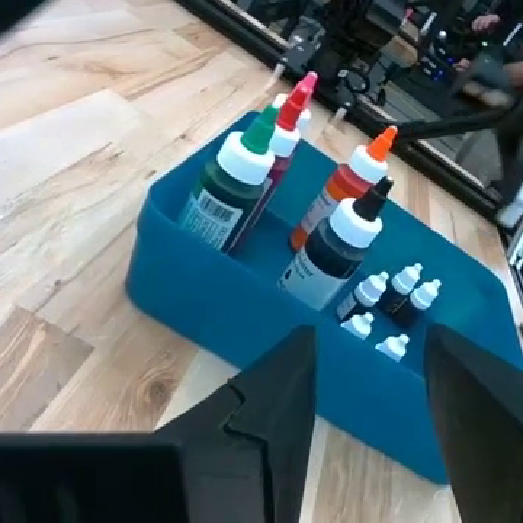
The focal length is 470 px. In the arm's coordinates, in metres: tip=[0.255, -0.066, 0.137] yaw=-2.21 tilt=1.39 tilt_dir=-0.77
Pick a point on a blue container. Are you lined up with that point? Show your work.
Blue container: pixel (207, 291)
Going straight down, the gripper lands: below the picture
Offset right in the picture ~ -0.023 m
Offset up in the picture ~ 0.120 m
Picture right, in the arm's axes = (cos(yaw), sin(yaw)) = (cos(-2.21), sin(-2.21)) = (-0.597, -0.803)
Picture up, in the arm's axes = (-sin(yaw), cos(yaw)) = (0.803, -0.597)
Move = offset right * picture right + offset up * picture up = -0.023 * (-0.597, -0.803) + 0.120 * (0.803, -0.597) = (0.110, -0.053) m
Target = tip + move = (0.255, -0.066) + (0.110, -0.053) = (0.365, -0.119) m
Length of the move = sqrt(0.110**2 + (-0.053)**2) = 0.122 m
Lined up (within 0.02 m)? 0.122 >= 0.02, so no
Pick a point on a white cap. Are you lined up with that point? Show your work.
White cap: pixel (246, 166)
Going straight down, the gripper lands: below the picture
Offset right in the picture ~ -0.038 m
Offset up in the picture ~ 0.155 m
Picture right, in the arm's axes = (cos(yaw), sin(yaw)) = (cos(-2.21), sin(-2.21)) = (-0.597, -0.803)
Picture up, in the arm's axes = (-sin(yaw), cos(yaw)) = (0.803, -0.597)
Move = offset right * picture right + offset up * picture up = -0.038 * (-0.597, -0.803) + 0.155 * (0.803, -0.597) = (0.147, -0.062) m
Target = tip + move = (0.255, -0.066) + (0.147, -0.062) = (0.402, -0.128) m
Length of the move = sqrt(0.147**2 + (-0.062)**2) = 0.160 m
Lined up (within 0.02 m)? 0.160 >= 0.02, so no
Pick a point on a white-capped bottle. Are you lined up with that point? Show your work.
White-capped bottle: pixel (365, 295)
Going straight down, the gripper lands: below the picture
Offset right in the picture ~ 0.083 m
Offset up in the picture ~ 0.195 m
Picture right, in the arm's axes = (cos(yaw), sin(yaw)) = (cos(-2.21), sin(-2.21)) = (-0.597, -0.803)
Picture up, in the arm's axes = (-sin(yaw), cos(yaw)) = (0.803, -0.597)
Move = offset right * picture right + offset up * picture up = 0.083 * (-0.597, -0.803) + 0.195 * (0.803, -0.597) = (0.107, -0.183) m
Target = tip + move = (0.255, -0.066) + (0.107, -0.183) = (0.362, -0.249) m
Length of the move = sqrt(0.107**2 + (-0.183)**2) = 0.212 m
Lined up (within 0.02 m)? 0.212 >= 0.02, so no
